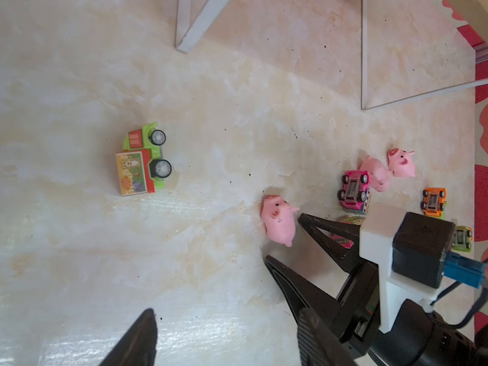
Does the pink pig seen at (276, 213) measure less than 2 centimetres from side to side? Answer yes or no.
No
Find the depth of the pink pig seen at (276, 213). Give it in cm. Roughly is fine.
About 25 centimetres
